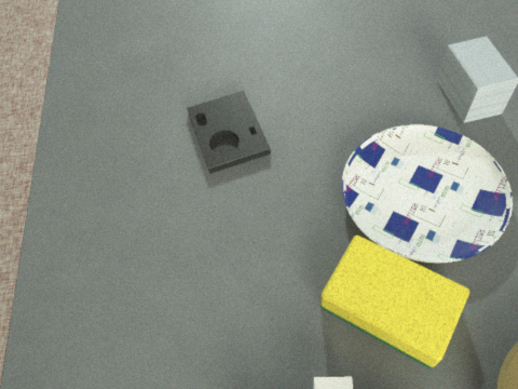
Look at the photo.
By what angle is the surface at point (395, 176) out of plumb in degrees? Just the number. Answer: 90
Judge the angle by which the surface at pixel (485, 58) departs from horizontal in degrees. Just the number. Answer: 0
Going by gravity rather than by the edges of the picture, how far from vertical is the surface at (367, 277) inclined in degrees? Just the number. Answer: 90
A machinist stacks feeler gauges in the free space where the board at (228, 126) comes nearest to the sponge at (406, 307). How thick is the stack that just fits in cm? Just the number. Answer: 14
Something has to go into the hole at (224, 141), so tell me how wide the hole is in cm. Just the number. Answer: 3
